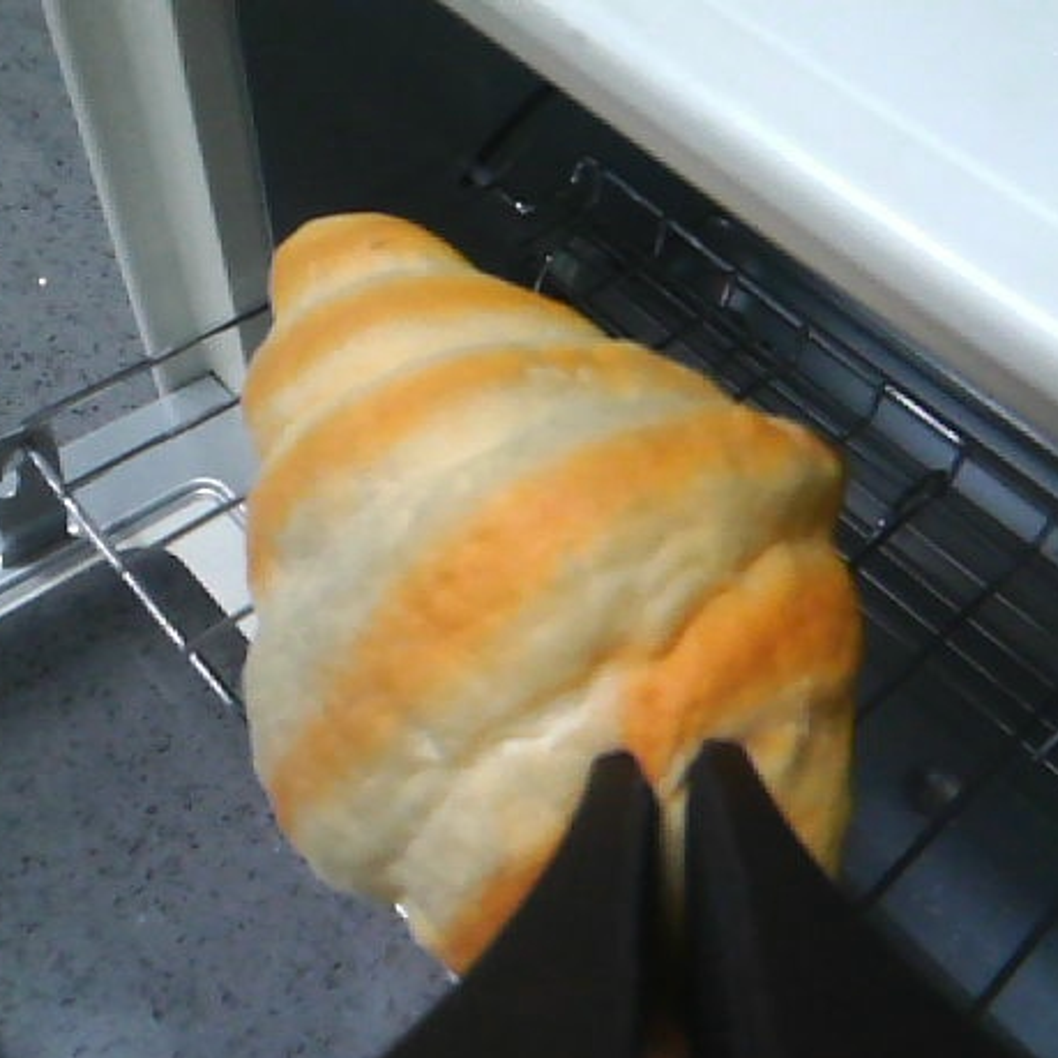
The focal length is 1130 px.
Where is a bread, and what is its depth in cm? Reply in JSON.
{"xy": [535, 554], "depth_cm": 10.6}
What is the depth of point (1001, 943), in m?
0.235
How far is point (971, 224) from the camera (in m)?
0.104
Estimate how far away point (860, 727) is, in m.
0.263
